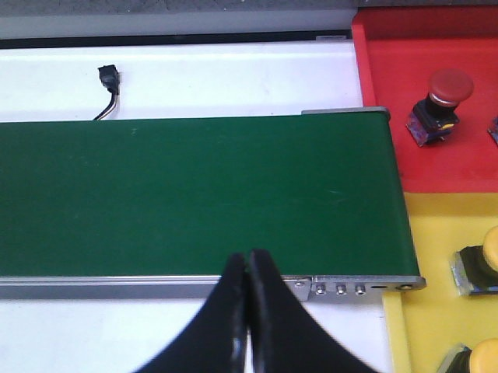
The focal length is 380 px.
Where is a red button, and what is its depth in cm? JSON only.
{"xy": [450, 85], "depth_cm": 34.4}
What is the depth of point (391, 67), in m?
0.459
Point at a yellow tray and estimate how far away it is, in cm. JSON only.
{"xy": [431, 318], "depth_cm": 32.0}
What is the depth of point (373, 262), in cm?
28.0
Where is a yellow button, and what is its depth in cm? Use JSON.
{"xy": [490, 246], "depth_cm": 27.3}
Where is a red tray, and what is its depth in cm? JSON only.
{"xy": [403, 44], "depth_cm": 47.4}
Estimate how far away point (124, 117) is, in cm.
45.0
